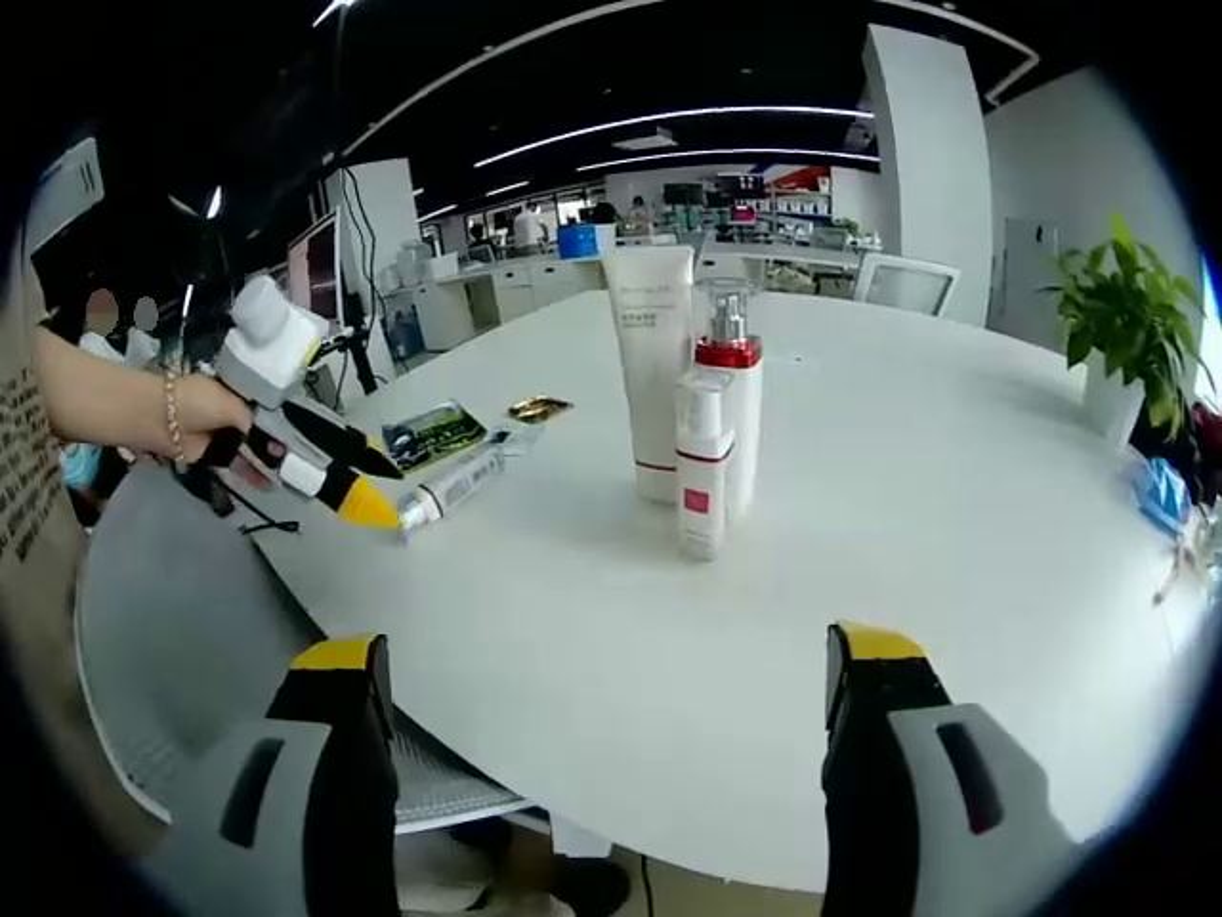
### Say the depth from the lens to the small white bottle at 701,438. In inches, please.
8.1 in

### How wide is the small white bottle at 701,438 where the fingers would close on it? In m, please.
0.028 m

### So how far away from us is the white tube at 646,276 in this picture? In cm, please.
22.9 cm

